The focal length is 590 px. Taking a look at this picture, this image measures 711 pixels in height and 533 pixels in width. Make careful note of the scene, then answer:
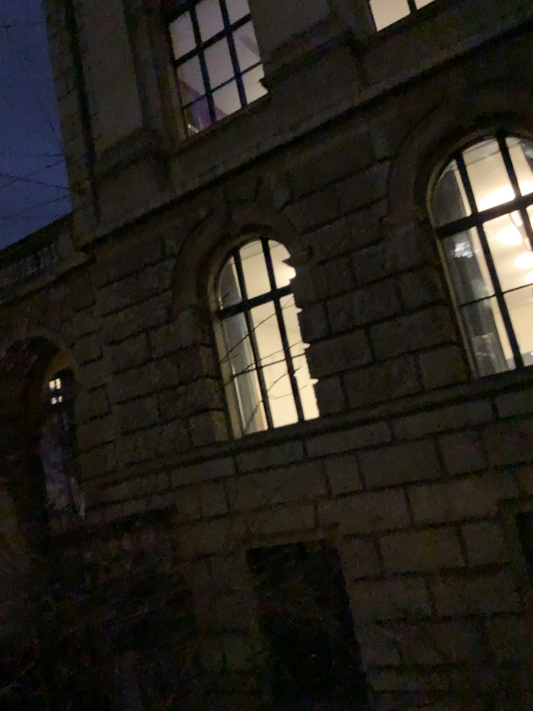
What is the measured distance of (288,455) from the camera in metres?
1.27

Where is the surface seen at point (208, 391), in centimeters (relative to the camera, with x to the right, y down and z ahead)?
(-12, 9, 121)

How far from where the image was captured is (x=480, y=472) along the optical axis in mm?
902

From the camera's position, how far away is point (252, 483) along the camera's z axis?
1.66 metres

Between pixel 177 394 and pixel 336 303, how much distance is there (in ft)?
1.28

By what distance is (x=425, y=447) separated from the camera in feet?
3.05

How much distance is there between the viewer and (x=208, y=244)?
102 cm

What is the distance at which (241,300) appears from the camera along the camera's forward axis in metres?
1.10

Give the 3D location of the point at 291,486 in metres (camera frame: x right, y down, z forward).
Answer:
(0.06, 0.33, 1.44)

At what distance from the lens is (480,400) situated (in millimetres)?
727

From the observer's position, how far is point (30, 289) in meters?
1.27

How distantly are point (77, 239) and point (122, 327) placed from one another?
219 millimetres

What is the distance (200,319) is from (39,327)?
1.69ft

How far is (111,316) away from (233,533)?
637mm

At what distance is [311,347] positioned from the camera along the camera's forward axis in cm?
114

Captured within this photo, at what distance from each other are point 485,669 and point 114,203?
1590mm

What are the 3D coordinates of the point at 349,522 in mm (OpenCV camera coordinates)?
(192, 396, 1350)
